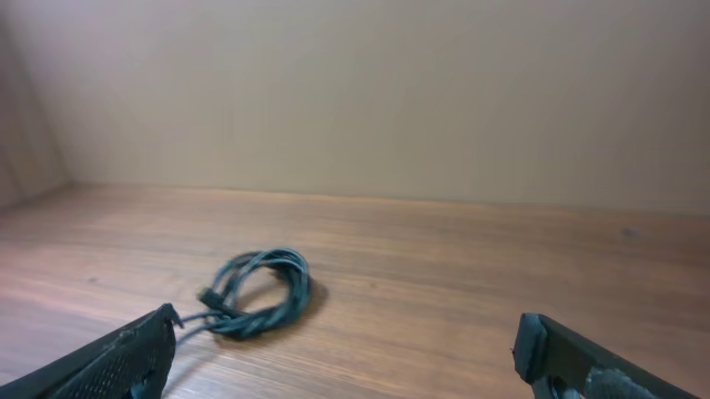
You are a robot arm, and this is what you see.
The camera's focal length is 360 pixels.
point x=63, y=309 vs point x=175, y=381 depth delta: 11.4 cm.
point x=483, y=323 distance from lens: 36.7 cm.
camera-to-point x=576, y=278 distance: 41.5 cm.
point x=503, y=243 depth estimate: 49.7 cm.
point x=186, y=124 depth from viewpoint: 75.2 cm.
